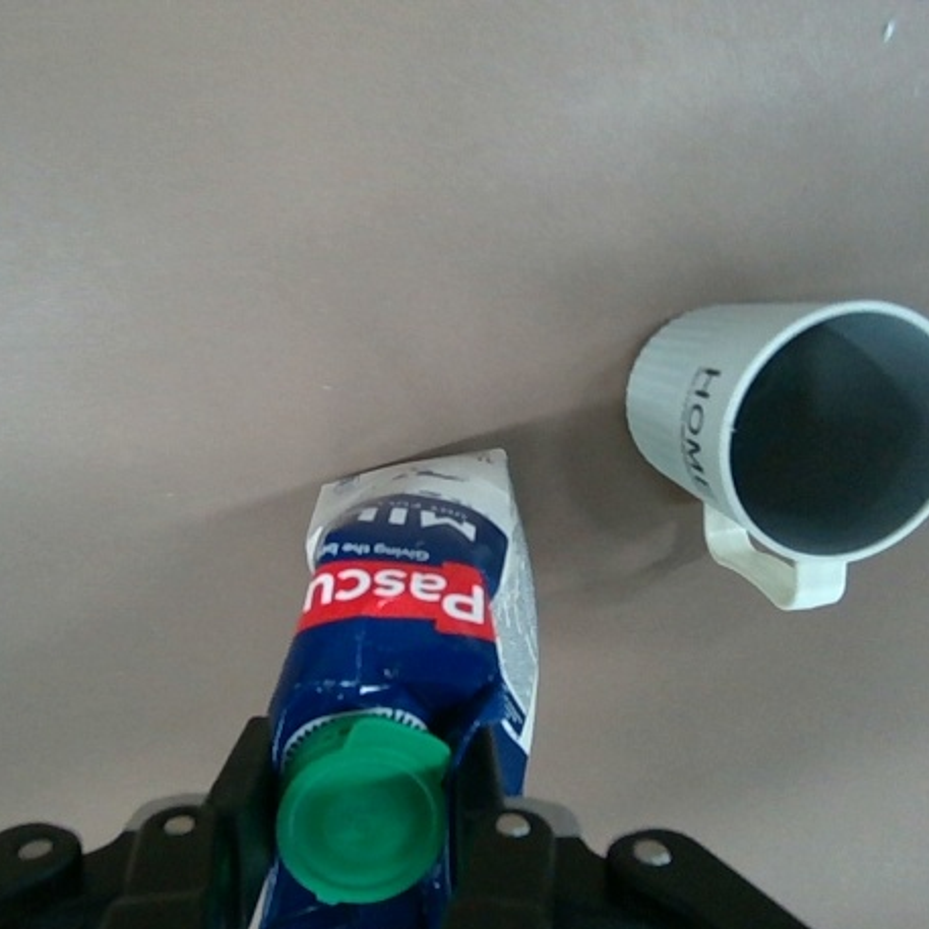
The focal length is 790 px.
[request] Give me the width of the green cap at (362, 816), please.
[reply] About 2.8 centimeters
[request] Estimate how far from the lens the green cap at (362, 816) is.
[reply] About 13.4 centimeters
